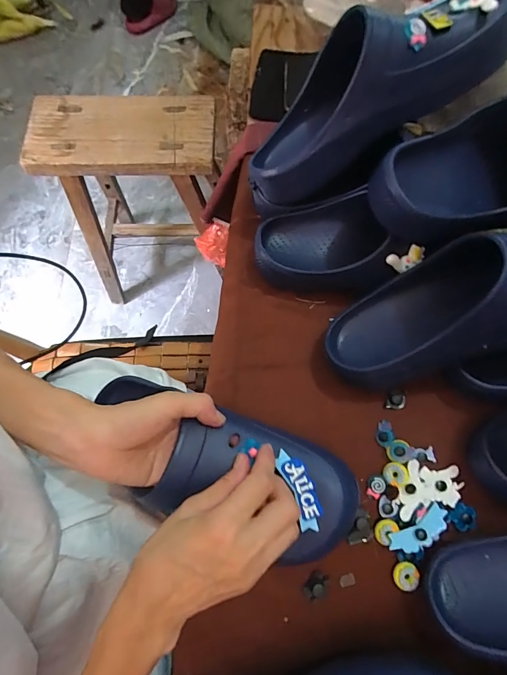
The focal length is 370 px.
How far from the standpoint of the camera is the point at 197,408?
29.9 centimetres

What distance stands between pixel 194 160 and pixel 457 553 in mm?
690

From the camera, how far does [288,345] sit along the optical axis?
0.422 metres

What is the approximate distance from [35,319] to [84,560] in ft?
3.488

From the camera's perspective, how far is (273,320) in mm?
430

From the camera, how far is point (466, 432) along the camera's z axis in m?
0.385

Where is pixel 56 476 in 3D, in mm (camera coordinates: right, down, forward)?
(-191, 135, 356)

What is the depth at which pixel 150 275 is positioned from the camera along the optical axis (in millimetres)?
1190

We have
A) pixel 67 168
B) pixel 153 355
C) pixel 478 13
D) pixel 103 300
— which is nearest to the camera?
pixel 478 13

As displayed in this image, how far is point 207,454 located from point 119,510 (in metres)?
0.140

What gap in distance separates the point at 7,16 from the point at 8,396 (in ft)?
7.257

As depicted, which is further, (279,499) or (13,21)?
(13,21)

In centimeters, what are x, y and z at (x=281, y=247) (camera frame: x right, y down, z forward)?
(3.2, -10.4, 42.3)

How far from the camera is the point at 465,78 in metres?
0.346

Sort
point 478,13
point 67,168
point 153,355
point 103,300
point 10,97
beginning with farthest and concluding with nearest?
point 10,97 → point 103,300 → point 67,168 → point 153,355 → point 478,13

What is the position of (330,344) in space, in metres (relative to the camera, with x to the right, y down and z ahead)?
(0.079, 0.008, 0.376)

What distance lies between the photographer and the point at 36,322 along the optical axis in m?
1.208

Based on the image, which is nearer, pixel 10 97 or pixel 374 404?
pixel 374 404

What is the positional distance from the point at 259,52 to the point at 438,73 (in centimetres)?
32.5

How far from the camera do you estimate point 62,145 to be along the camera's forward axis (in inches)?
27.63

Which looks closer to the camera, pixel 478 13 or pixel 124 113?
pixel 478 13

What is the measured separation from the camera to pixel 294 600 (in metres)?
0.345

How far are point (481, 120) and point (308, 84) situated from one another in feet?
0.566
